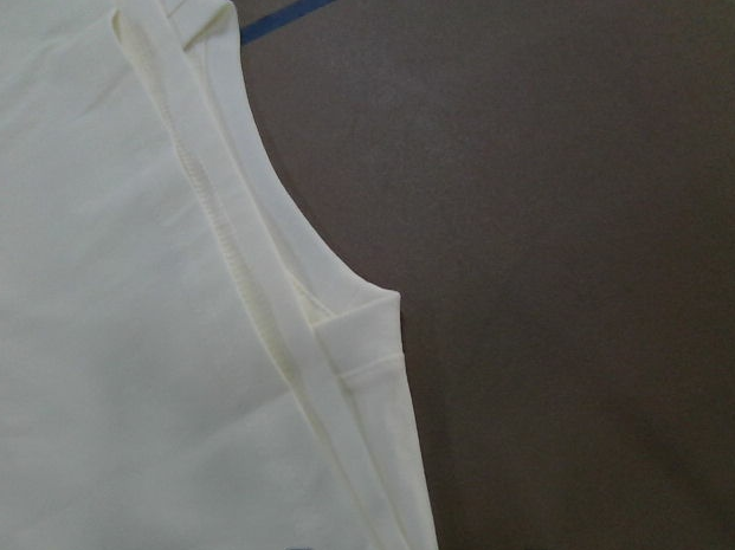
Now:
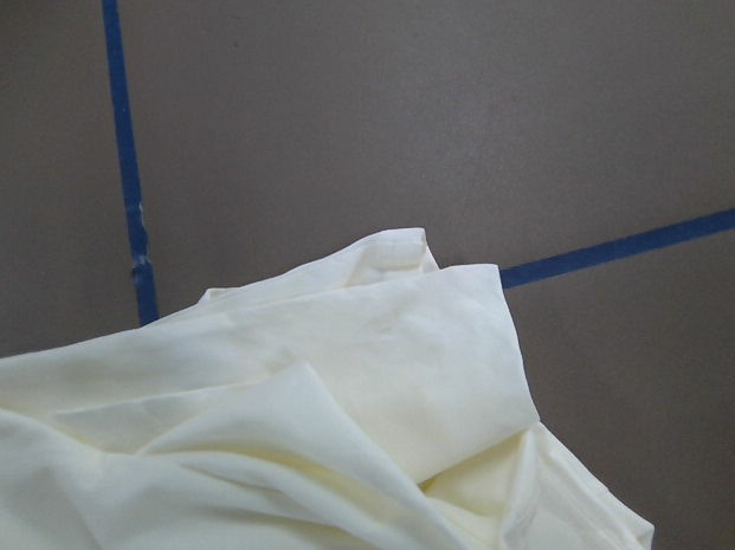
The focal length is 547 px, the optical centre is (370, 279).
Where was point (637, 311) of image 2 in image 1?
[347, 43]
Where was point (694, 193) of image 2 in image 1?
out of view
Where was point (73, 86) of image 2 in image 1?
out of view
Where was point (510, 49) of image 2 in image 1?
out of view
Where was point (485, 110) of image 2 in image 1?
out of view
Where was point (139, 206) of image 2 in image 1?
out of view
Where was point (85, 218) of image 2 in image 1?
out of view
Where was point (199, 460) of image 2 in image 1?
out of view
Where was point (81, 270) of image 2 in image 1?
out of view
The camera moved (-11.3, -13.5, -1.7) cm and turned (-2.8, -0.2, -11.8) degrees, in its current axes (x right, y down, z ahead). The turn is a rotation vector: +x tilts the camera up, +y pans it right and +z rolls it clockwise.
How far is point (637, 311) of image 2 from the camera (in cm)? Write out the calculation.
Match in image 1: (347, 43)
Lens distortion: small
With the camera's turn undone = (347, 43) rotated by (2.8, 0.2, 11.8) degrees = (401, 11)
Disparity in y = 11 - 311 = -300 px
Pixels from centre = 11 - 279 = -268 px
Depth = (focal length × move down - pixels from centre × move ahead) / disparity = (547 × (-13.5) - (-268) × (-1.7)) / (-300) = (-7384.5 - 455.6) / (-300) = -7840.1 / (-300) = 26.1 cm
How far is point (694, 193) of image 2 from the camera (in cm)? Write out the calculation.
Match in image 1: out of view, so can't triangulate
Depth ≈ 27.9 cm
